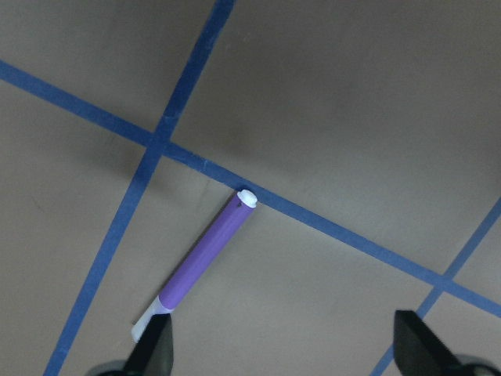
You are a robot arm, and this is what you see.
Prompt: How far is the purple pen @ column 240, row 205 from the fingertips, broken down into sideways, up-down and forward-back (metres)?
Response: Travel 0.021m left, 0.039m up and 0.076m forward.

